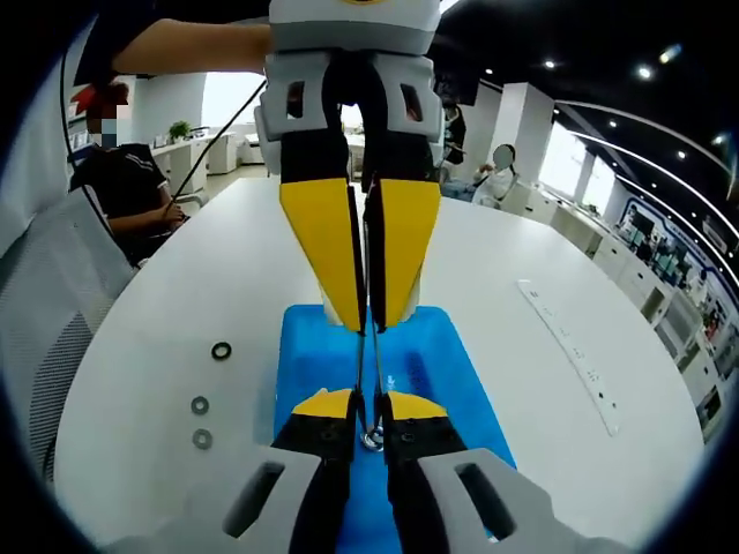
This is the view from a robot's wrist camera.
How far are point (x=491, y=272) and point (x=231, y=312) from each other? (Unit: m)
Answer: Estimated: 0.370 metres.
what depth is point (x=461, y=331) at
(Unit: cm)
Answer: Somewhere near 24.7 centimetres.
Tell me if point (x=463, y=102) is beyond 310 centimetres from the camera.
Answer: Nope
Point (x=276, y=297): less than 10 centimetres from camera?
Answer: Nope
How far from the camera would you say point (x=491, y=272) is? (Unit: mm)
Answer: It's 365 millimetres away.
